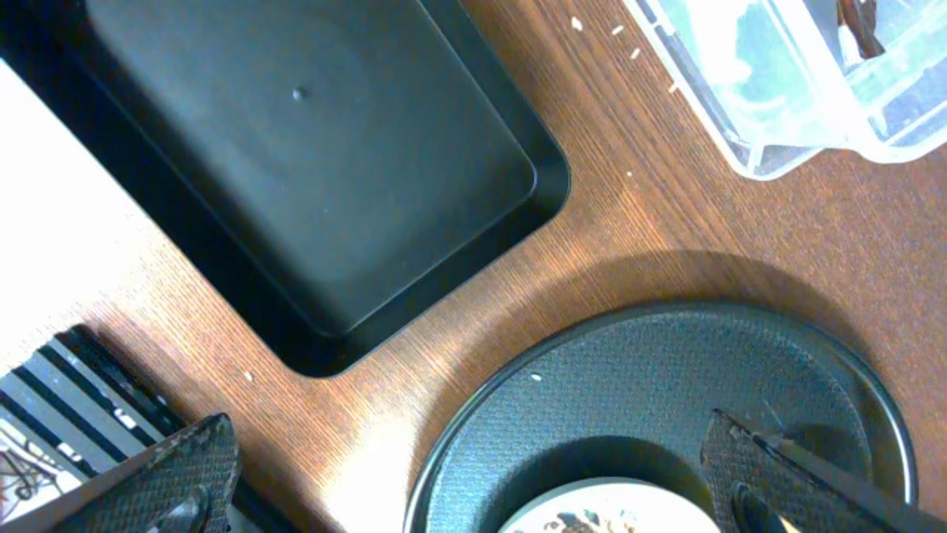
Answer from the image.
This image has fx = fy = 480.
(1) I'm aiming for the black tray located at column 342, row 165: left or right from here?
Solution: Left.
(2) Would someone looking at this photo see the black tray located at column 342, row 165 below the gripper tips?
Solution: No.
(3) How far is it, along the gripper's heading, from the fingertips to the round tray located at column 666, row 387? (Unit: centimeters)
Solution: Roughly 19 centimeters.
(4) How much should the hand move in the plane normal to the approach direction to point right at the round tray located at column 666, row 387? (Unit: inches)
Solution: Right: 5 inches, then down: 6 inches.
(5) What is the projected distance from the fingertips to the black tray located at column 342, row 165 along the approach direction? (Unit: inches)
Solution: Roughly 8 inches.
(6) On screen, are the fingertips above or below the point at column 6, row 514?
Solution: Above.
